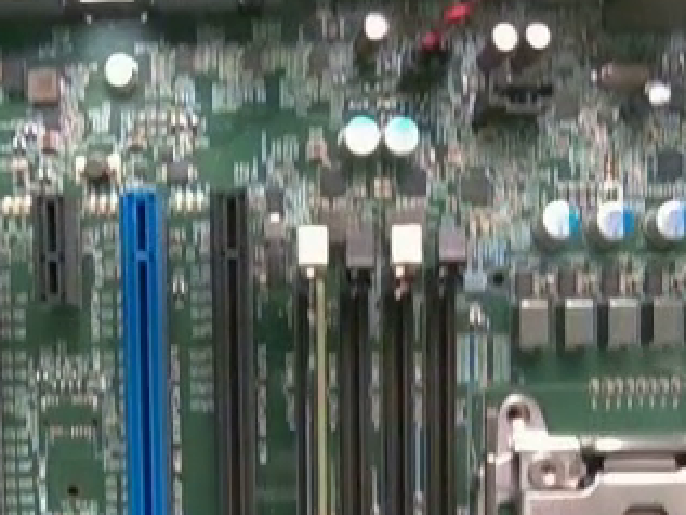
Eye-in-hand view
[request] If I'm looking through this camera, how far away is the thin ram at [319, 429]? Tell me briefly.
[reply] Estimated at 19.8 cm.
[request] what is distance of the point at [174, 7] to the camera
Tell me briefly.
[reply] About 20.3 cm from the camera.
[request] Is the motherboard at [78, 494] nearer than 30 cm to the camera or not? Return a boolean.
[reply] true
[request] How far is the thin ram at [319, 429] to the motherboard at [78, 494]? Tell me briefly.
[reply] Around 6.0 cm.
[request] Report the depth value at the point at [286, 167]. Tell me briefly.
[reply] Somewhere near 20.6 cm.
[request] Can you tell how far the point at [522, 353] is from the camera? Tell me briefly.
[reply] It's 20.7 cm away.
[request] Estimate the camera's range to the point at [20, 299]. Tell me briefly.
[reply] Maybe 19.9 cm.
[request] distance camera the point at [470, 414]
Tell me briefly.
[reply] Looks like 20.4 cm.
